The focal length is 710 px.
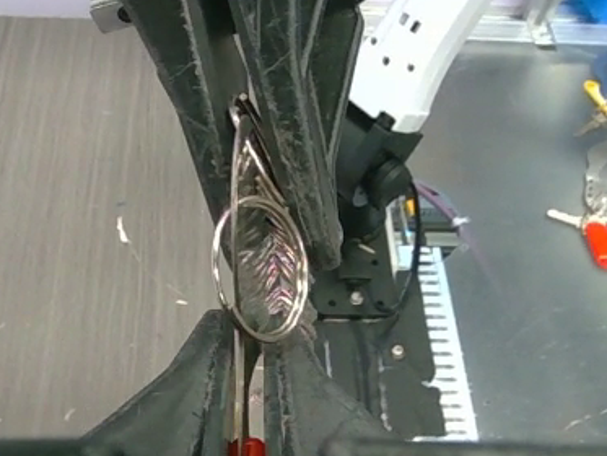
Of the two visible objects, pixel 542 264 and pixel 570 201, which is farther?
pixel 570 201

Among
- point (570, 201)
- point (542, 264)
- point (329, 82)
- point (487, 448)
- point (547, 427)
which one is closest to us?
point (487, 448)

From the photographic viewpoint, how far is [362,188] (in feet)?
1.750

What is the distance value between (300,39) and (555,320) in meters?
0.524

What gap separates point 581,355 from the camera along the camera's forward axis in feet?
1.924

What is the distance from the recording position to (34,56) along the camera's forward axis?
0.720 metres

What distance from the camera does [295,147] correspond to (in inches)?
5.52

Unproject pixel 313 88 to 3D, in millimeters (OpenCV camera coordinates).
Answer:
(2, -31, 160)

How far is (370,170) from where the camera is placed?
522 mm

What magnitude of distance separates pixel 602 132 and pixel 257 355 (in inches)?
27.72

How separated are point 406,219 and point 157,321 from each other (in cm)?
24.1

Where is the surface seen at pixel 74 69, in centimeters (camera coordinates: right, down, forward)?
(-23.8, -16.4, 71.4)

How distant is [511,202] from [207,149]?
1.888ft

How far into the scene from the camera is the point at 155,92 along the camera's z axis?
0.708 m

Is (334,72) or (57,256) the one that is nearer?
(334,72)

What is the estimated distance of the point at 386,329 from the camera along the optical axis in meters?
0.578

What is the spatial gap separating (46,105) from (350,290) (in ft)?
1.162

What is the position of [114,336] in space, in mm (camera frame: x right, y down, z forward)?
(-150, 86, 547)

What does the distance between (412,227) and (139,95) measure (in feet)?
0.991

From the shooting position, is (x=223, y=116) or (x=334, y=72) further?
(x=334, y=72)

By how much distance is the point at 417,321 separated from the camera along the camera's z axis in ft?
1.923

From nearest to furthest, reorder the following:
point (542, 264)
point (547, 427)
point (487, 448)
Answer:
point (487, 448) < point (547, 427) < point (542, 264)

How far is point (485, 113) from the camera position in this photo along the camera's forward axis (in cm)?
74.3
